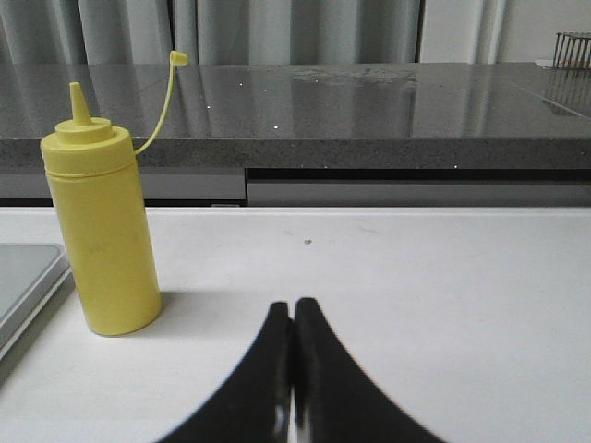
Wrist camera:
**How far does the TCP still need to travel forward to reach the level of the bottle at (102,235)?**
Approximately 20.8 centimeters

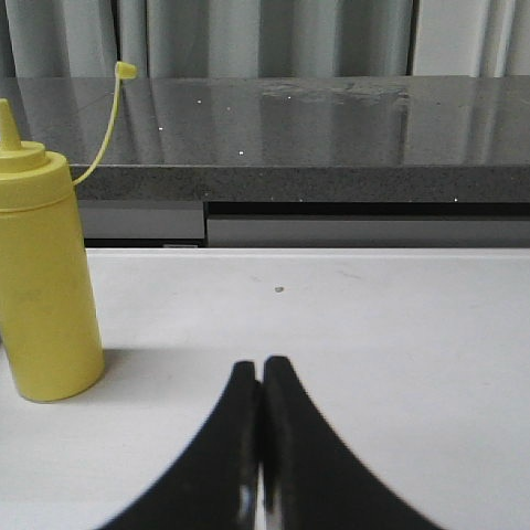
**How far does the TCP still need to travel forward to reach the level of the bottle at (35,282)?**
Approximately 20.9 centimeters

